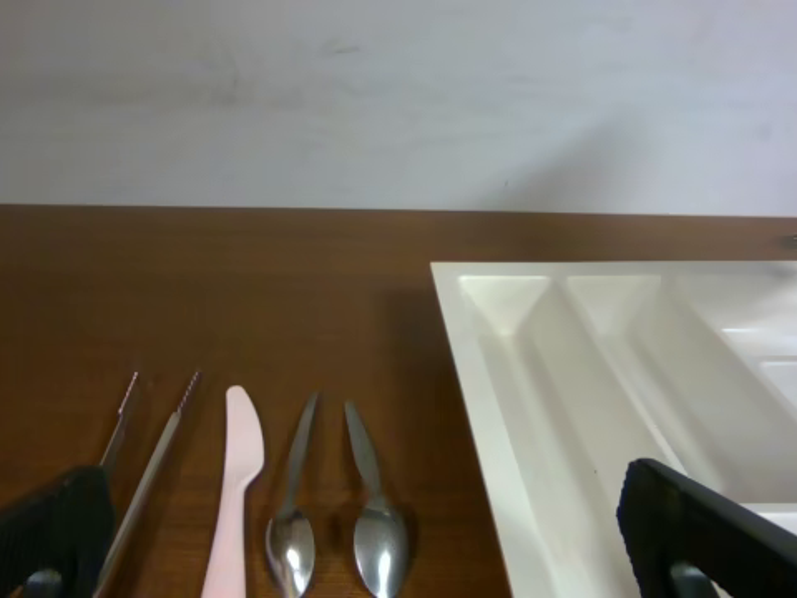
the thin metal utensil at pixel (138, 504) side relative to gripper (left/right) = left
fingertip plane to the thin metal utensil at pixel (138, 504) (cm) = 14
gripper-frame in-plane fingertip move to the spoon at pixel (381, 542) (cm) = right: 1, down: 14
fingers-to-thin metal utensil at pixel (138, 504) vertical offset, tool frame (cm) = down: 15
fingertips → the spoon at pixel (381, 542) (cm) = 18
